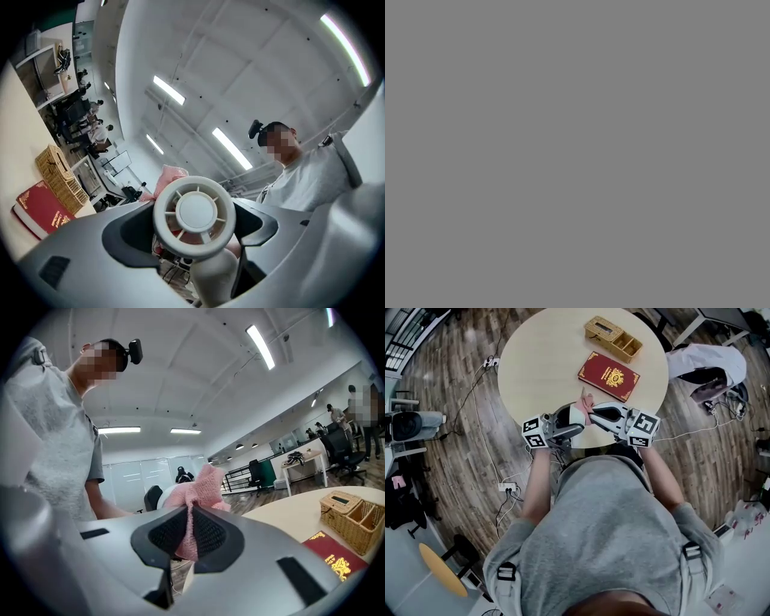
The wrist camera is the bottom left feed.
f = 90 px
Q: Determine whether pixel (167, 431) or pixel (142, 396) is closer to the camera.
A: pixel (142, 396)
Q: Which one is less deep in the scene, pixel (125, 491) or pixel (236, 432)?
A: pixel (125, 491)
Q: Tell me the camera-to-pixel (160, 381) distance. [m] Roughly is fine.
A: 1.9
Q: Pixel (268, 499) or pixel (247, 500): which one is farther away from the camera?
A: pixel (247, 500)
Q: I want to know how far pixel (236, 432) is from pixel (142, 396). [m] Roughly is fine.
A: 3.5
